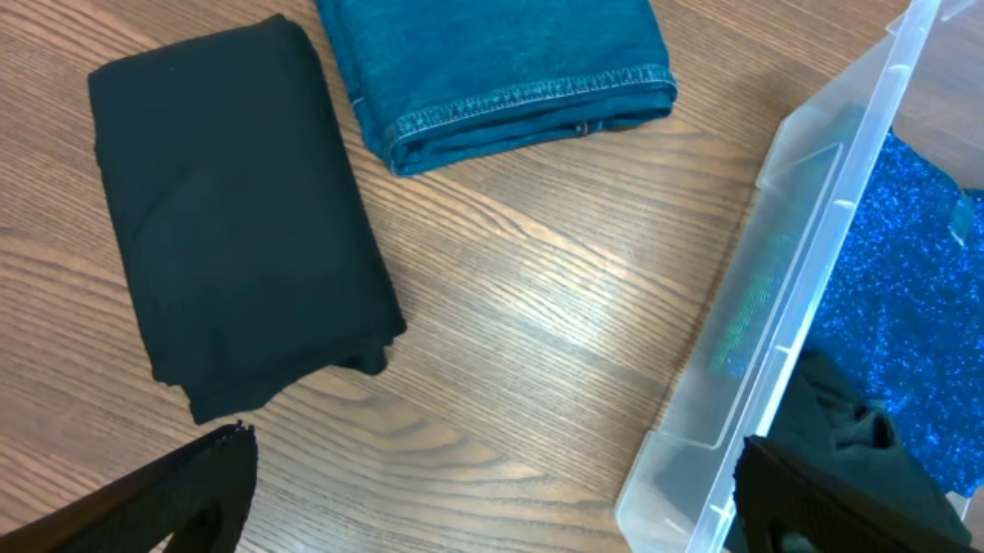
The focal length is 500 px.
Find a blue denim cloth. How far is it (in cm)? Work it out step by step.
Pixel: (483, 77)
Edges: (346, 87), (675, 87)
Size in the image = 675 − 346 = 329 px
Actual size ≈ 22.2 cm
Depth = focal length × actual size / size in the image = 500 × 22.2 / 329 = 33.7 cm
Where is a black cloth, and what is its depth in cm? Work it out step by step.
Pixel: (265, 298)
Edges: (188, 40), (289, 383)
Size in the image = √((289 − 188)² + (383 − 40)²) = 358 px
Actual size ≈ 22.7 cm
Depth = focal length × actual size / size in the image = 500 × 22.7 / 358 = 31.7 cm
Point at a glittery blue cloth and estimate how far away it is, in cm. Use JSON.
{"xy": [897, 329], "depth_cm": 32.8}
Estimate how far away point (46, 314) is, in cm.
33.1
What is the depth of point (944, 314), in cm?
32.9
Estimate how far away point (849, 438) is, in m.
0.309
